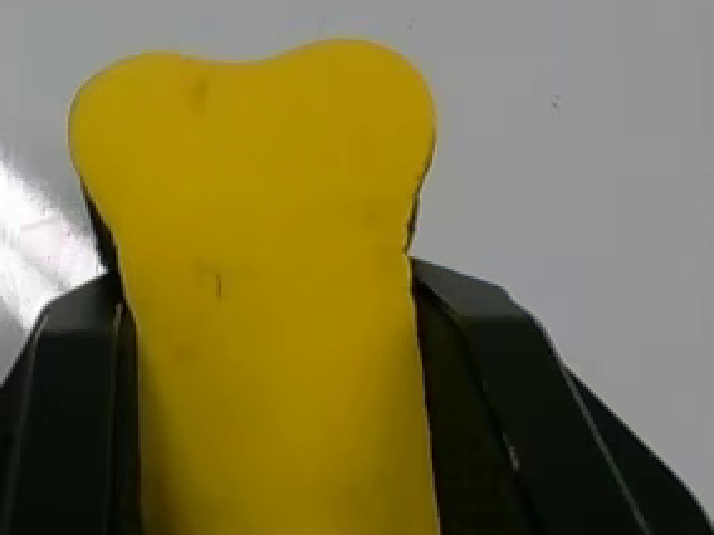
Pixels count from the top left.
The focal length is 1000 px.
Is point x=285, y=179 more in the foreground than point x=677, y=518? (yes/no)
no
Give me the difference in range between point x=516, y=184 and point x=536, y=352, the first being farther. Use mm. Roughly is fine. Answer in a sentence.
The difference in camera distance, point x=516, y=184 minus point x=536, y=352, is 72 mm.
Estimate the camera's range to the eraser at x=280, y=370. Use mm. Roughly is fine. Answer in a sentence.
The image puts the eraser at x=280, y=370 at a depth of 85 mm.
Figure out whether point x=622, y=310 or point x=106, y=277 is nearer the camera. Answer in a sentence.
Measured from the camera, the closer of point x=106, y=277 and point x=622, y=310 is point x=106, y=277.
